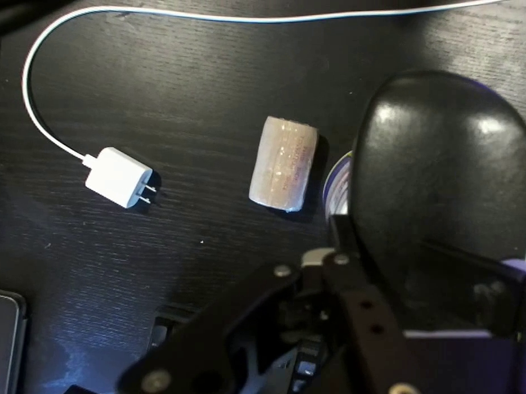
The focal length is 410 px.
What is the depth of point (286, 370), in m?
0.42
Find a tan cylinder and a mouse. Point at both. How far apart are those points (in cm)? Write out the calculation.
Tan cylinder: pixel (284, 164), depth ~ 36.1 cm
Mouse: pixel (446, 164), depth ~ 14.9 cm
Gap across the image ~ 7.2 cm
Depth gap = 36.1 - 14.9 = 21.2 cm
Total distance = sqrt(gap across the image**2 + depth gap**2) = sqrt(7.2**2 + 21.2**2) = 22.4 cm
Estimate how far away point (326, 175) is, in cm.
40.9
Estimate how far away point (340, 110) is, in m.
0.40
